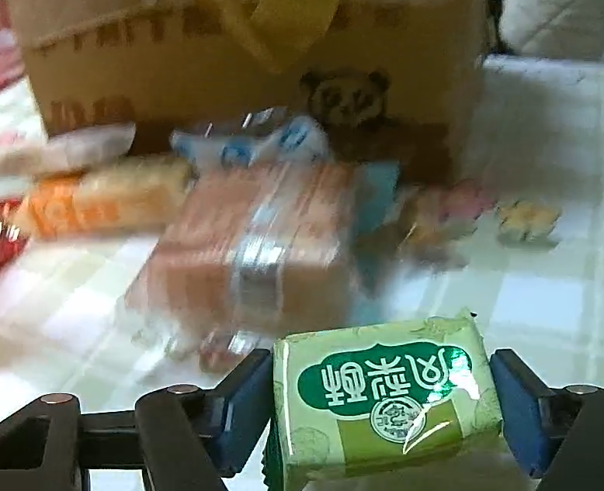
Measured in 3D, the distance from the point at (x=296, y=136) to the point at (x=104, y=78) is 6.0 inches.
The distance of the point at (x=342, y=268) from the point at (x=212, y=375) is about 2.8 inches.
The actual distance between the point at (x=574, y=185) and the point at (x=405, y=432) is close to 8.8 inches.
